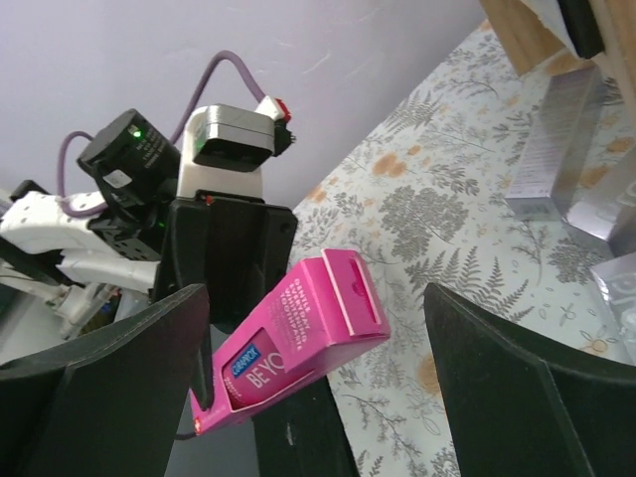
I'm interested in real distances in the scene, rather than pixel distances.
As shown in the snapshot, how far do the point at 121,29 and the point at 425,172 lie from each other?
52.3 centimetres

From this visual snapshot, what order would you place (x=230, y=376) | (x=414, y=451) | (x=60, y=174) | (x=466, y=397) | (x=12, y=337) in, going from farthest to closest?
(x=12, y=337) > (x=60, y=174) > (x=414, y=451) > (x=230, y=376) > (x=466, y=397)

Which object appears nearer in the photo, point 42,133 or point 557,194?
point 557,194

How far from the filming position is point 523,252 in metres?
0.374

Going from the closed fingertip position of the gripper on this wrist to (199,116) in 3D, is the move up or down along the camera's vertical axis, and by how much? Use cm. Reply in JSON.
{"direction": "up", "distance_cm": 9.4}

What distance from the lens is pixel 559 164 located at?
0.353 metres

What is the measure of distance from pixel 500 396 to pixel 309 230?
1.973 ft

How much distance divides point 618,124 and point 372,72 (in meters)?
0.444

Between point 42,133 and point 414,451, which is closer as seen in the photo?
point 414,451

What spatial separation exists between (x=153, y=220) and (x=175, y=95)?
0.427 m

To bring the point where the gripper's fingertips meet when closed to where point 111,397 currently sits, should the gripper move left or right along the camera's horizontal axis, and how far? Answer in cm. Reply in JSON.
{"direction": "left", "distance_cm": 4.2}

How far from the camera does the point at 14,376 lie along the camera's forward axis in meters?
0.061

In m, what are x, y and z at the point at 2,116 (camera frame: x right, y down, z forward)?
(-0.521, -0.208, 0.637)

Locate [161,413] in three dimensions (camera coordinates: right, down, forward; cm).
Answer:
(-4.3, 4.7, 10.5)

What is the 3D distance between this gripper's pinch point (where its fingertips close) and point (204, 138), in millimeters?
125

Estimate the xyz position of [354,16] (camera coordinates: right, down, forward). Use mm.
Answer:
(62, -391, 669)

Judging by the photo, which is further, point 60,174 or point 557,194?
point 60,174

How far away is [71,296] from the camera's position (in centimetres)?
134.3

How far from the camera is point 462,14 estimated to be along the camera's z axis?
70.1cm

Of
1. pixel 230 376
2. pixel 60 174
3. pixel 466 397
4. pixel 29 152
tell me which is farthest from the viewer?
pixel 29 152

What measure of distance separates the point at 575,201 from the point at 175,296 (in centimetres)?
37.8

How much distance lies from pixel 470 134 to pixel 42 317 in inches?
124.48

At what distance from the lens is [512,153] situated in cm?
45.5

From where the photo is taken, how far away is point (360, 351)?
0.527ft

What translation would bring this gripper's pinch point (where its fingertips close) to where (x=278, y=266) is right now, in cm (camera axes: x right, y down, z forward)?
(-2.6, -0.3, 12.0)

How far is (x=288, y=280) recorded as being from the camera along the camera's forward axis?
0.528ft

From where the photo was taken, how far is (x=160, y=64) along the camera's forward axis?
0.648m
